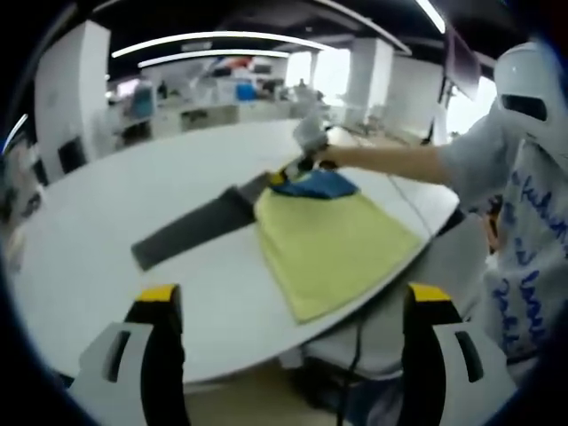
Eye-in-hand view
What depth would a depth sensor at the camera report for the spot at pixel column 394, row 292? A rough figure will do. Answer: 30 centimeters
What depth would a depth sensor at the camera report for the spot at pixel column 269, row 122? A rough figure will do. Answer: 118 centimeters
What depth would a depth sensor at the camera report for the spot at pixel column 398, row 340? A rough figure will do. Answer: 22 centimeters
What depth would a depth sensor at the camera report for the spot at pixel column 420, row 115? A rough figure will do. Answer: 353 centimeters
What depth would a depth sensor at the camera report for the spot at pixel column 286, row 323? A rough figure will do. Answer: 25 centimeters
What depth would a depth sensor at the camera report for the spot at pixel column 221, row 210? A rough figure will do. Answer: 44 centimeters
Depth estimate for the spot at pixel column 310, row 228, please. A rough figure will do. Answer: 42 centimeters
